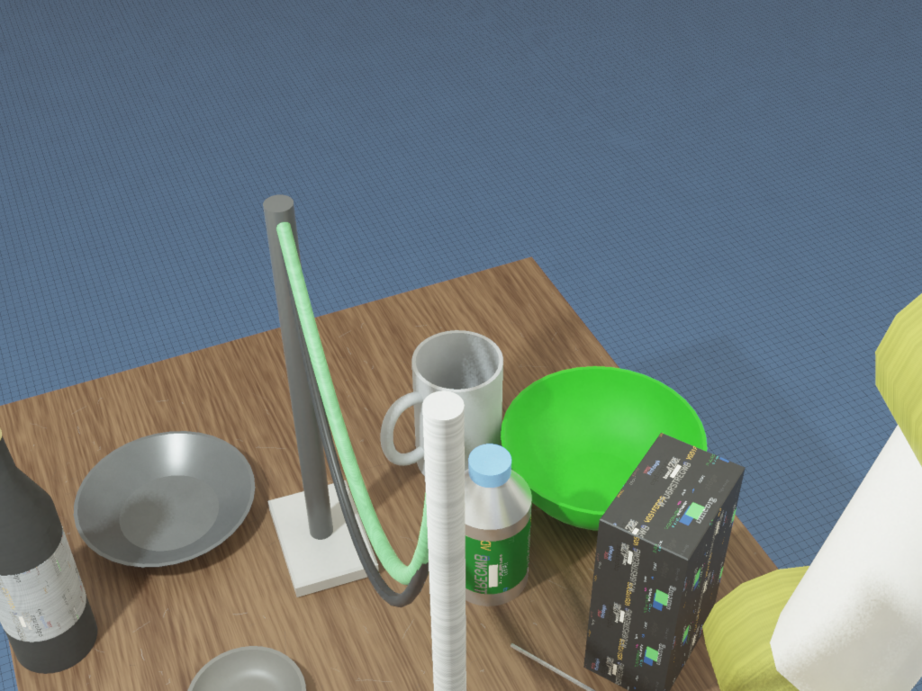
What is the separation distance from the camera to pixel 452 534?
479mm

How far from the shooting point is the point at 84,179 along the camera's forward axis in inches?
97.17

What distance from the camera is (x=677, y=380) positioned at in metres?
2.014

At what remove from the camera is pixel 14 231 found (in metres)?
2.337

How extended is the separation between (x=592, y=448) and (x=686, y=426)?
3.32 inches

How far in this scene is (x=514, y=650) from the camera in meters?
0.886

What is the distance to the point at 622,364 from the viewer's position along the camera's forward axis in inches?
80.44

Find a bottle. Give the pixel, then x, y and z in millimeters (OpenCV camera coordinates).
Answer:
(495, 527), at (24, 129, 855)

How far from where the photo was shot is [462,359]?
100.0cm

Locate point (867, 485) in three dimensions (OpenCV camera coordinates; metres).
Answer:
(0.198, 0.068, 0.589)

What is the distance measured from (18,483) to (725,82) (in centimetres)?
225.8

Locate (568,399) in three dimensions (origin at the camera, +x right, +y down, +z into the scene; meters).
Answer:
(0.092, 0.047, 1.035)

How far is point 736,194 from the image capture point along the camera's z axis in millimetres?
2411

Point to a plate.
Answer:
(164, 498)

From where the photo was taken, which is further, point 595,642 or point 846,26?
point 846,26

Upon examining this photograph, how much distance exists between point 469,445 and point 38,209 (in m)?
1.689

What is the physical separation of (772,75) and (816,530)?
1342mm

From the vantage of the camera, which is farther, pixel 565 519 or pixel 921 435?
pixel 565 519

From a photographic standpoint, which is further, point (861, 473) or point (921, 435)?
point (861, 473)
